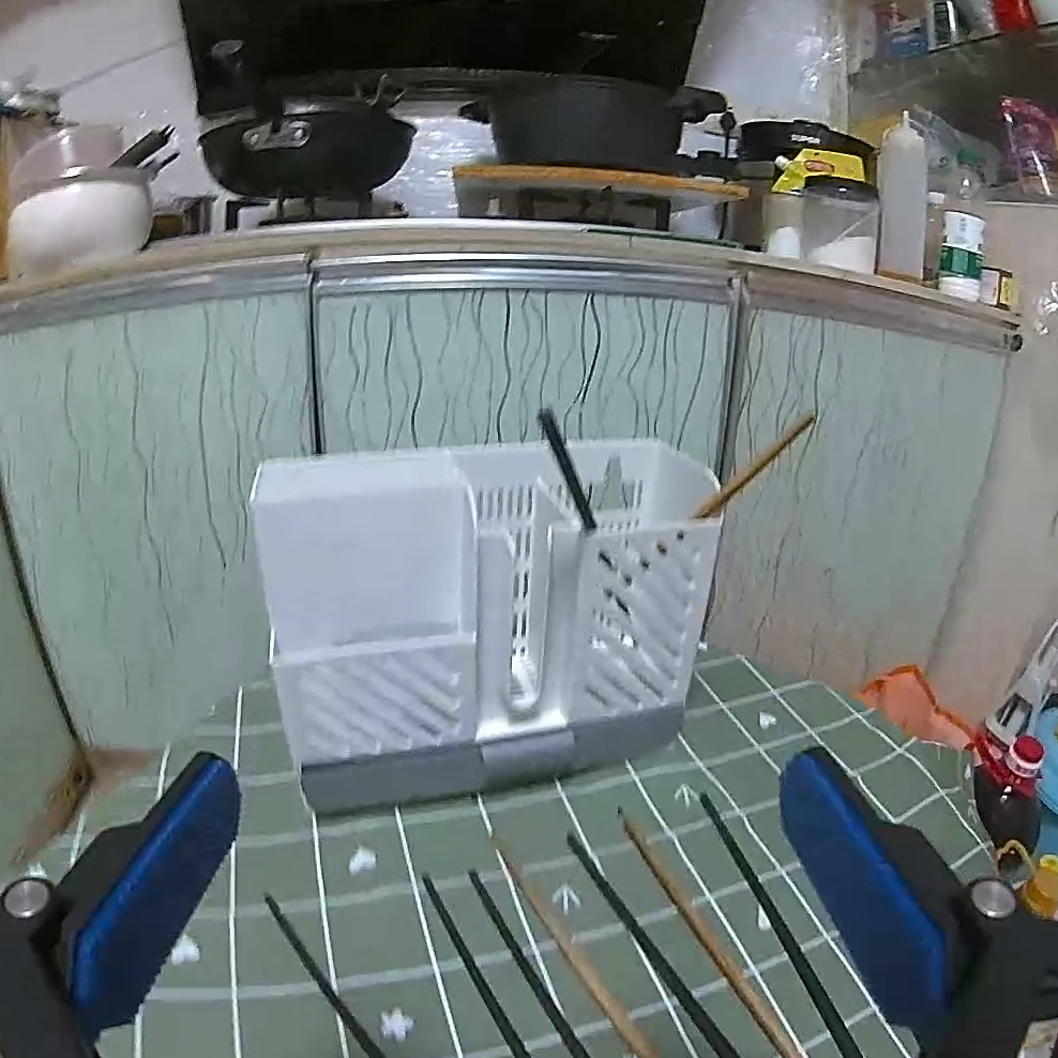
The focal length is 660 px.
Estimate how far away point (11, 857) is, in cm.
63.7
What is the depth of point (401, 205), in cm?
106.1
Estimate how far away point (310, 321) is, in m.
0.619
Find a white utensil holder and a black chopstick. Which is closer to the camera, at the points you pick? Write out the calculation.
White utensil holder: at (461, 638), depth ≈ 32.6 cm
Black chopstick: at (787, 943), depth ≈ 27.3 cm
Compare the depths: 27.3 < 32.6
Closer: black chopstick
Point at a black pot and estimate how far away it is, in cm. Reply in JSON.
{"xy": [549, 121], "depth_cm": 73.6}
